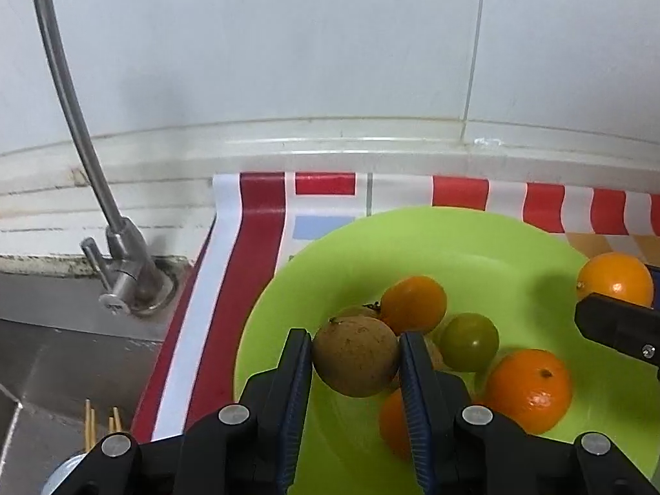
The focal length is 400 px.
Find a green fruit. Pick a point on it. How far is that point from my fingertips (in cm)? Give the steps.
Where the fingertips would meet: pixel (354, 343), depth ≈ 13.1 cm
Green fruit: pixel (467, 341), depth ≈ 17.3 cm
Ahead = object depth − fingertip depth = 17.3 − 13.1 = 4.2 cm
Right of the fingertips ≈ 5.2 cm
Down from the fingertips ≈ 1.2 cm
Total distance = √(ahead² + right² + down²) = √(4.2² + 5.2² + 1.2²) = 6.8 cm
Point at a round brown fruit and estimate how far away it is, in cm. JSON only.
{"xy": [355, 357], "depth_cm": 11.4}
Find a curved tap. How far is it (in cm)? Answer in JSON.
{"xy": [55, 60], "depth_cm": 12.7}
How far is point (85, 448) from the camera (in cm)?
16.2
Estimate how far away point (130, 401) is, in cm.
18.6
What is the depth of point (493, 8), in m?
0.206
